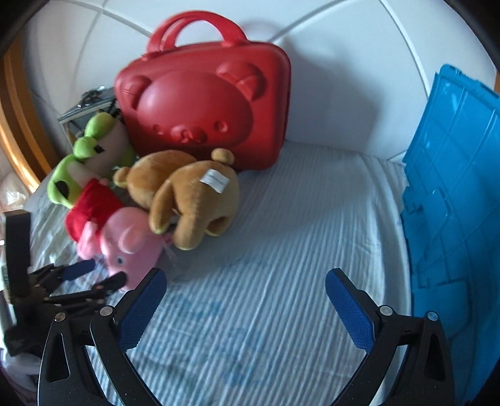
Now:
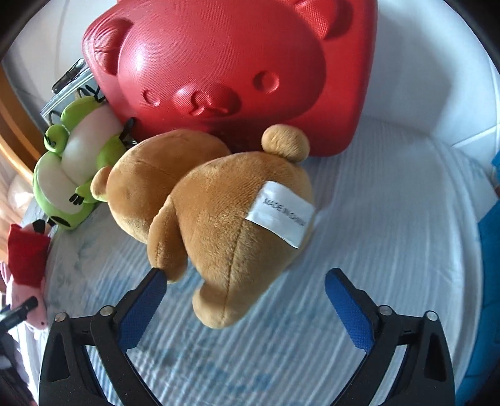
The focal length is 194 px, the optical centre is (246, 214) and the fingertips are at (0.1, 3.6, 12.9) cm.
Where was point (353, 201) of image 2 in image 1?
[278, 198]
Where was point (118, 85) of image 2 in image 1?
[137, 117]
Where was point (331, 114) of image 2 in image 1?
[258, 143]
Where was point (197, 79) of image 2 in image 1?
[184, 122]
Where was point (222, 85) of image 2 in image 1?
[197, 127]
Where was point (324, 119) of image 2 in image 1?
[254, 146]
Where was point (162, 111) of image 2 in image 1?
[163, 138]
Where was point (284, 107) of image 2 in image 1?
[230, 140]
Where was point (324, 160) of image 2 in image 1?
[262, 173]
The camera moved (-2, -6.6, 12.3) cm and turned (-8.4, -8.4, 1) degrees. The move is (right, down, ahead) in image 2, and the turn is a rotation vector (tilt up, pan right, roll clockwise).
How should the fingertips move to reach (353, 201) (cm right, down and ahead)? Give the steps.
Same point in image 1: (278, 198)
Lens distortion: too large to triangulate
Estimated depth ~ 21.2 cm
Right of the camera ~ 13.1 cm
Down from the camera ~ -1.5 cm
Offset = (right, down, depth) - fingertips = (13.1, -1.5, 21.2) - (0.1, 3.6, 12.9) = (13.0, -5.1, 8.3) cm
Between the fingers? no
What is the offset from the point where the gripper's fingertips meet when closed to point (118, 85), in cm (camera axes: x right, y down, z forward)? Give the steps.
Same point in image 1: (137, 117)
Lens distortion: too large to triangulate
Estimated depth ~ 14.5 cm
Right of the camera ~ -14.4 cm
Down from the camera ~ -14.5 cm
Offset = (right, down, depth) - fingertips = (-14.4, -14.5, 14.5) - (0.1, 3.6, 12.9) = (-14.5, -18.1, 1.6) cm
Between the fingers? no
